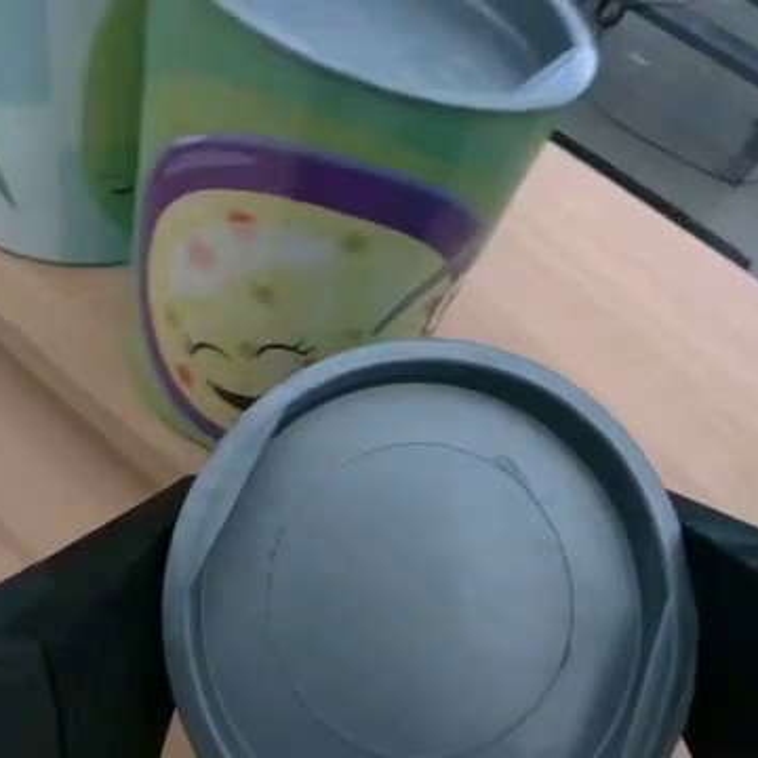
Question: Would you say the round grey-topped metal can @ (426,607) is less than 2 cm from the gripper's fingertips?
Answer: No

